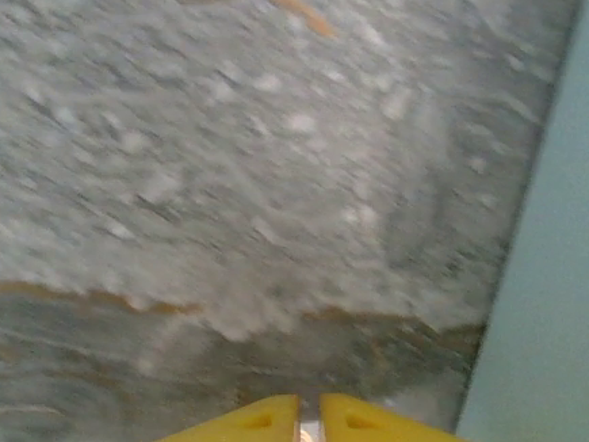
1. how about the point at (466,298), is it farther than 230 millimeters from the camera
no
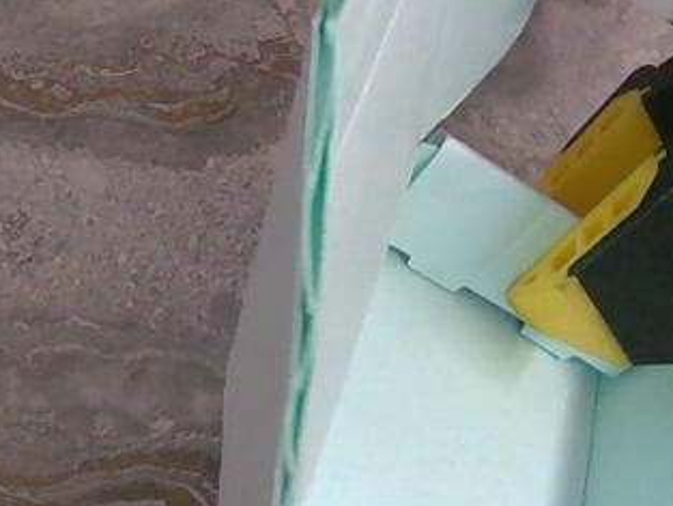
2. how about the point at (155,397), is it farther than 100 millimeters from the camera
yes
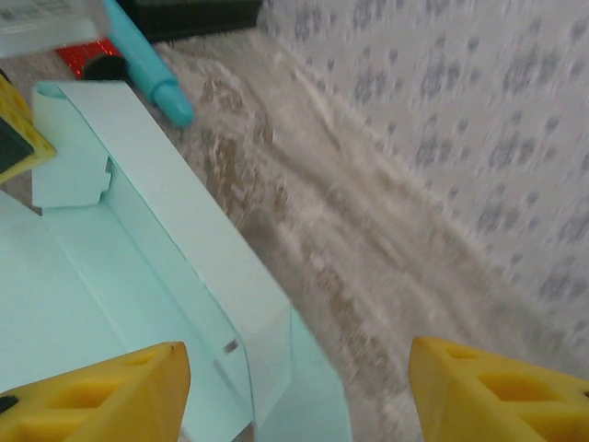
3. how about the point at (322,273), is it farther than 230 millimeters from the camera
yes
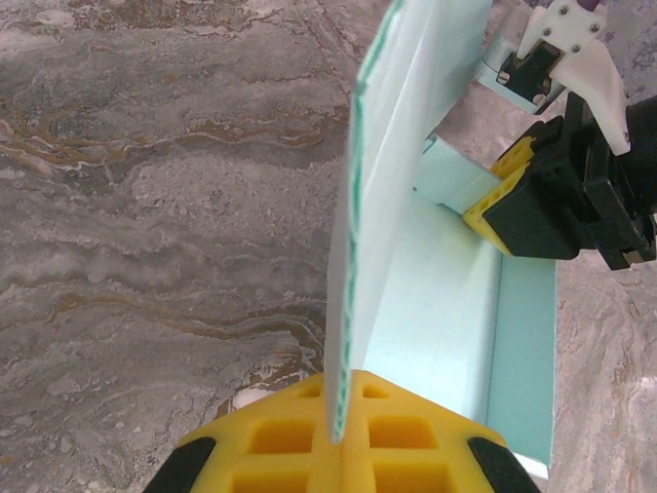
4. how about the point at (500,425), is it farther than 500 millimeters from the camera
no
